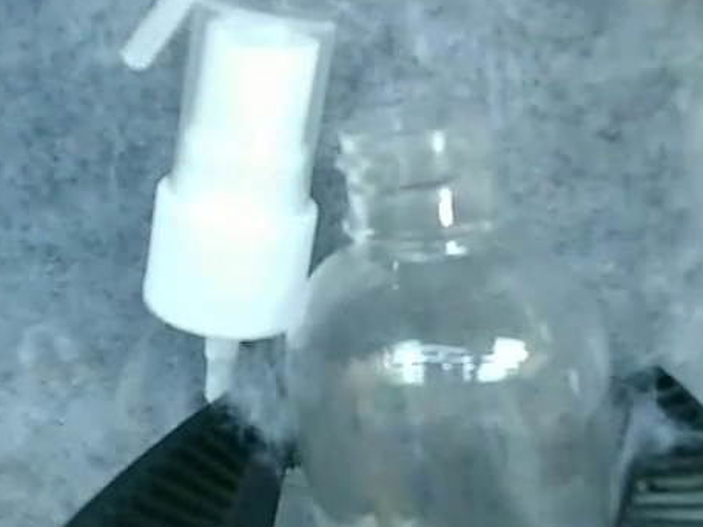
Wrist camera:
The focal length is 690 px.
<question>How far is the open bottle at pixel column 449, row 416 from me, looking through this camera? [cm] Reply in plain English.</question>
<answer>About 10.4 centimeters from the camera.</answer>
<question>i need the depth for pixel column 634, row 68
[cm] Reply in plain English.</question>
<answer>Roughly 9.6 centimeters from the viewpoint.</answer>
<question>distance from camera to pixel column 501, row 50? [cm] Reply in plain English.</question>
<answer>That's 9.6 centimeters.</answer>
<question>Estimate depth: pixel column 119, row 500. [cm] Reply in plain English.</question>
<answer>Its depth is about 9.5 centimeters.</answer>
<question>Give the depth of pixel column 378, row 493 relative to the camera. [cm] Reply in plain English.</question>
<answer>About 10.9 centimeters.</answer>
